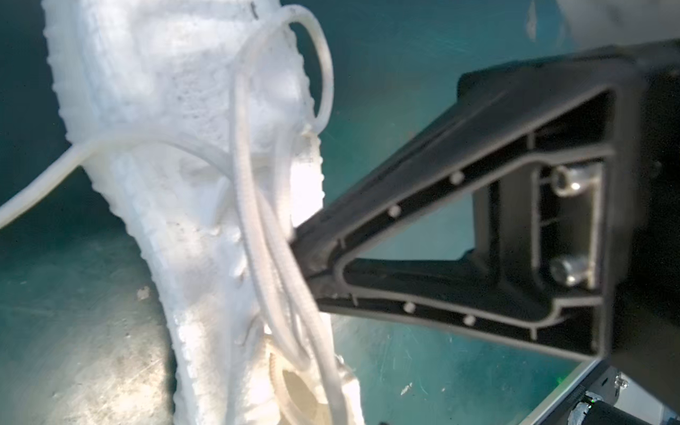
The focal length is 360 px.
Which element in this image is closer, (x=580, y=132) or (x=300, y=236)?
(x=580, y=132)

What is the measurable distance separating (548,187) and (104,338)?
0.162 metres

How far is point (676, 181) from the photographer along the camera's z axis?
0.076 meters

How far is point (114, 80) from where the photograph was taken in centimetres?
10.1

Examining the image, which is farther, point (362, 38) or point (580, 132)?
point (362, 38)

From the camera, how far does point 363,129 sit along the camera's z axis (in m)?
0.199

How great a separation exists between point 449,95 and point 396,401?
0.638 feet

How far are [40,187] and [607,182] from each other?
0.534 feet

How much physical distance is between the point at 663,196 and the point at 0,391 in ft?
0.674

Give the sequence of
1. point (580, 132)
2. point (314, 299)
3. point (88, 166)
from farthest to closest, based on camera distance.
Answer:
point (88, 166), point (314, 299), point (580, 132)

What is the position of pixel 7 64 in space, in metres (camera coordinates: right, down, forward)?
(-0.110, -0.046, 0.112)

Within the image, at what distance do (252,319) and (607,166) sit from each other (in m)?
0.098

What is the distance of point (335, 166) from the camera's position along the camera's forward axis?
19.2cm

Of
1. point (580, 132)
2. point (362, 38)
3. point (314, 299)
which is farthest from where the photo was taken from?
point (362, 38)

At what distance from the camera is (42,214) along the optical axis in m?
0.121

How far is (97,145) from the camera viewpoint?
4.09 inches

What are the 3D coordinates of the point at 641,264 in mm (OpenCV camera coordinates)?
(64, 11, 82)

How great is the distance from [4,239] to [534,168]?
0.164m

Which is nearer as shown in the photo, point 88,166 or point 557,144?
point 557,144

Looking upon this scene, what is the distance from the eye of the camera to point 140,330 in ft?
0.478

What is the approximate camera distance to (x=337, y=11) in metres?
0.180

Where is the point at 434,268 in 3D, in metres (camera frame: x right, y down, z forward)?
(0.026, 0.015, 0.103)

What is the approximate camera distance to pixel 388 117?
0.208m
